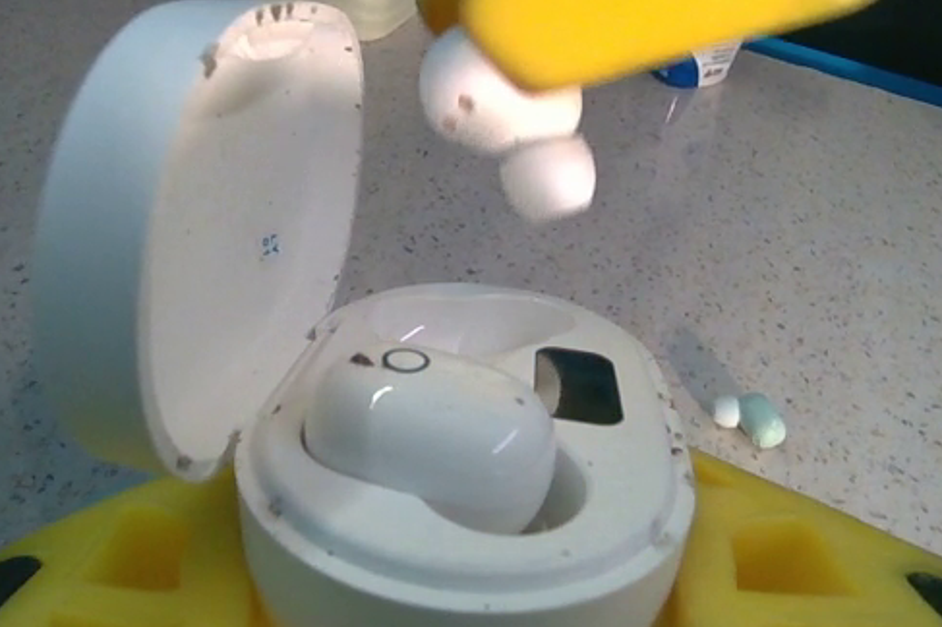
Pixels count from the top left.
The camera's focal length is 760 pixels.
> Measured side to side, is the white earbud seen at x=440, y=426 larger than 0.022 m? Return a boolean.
False
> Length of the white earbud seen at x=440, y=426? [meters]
0.020
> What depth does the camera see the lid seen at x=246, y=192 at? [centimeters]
6.8
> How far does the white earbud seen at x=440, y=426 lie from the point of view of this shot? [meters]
0.057
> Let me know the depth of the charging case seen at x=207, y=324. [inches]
2.4
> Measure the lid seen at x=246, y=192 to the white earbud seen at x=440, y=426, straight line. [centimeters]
2.8
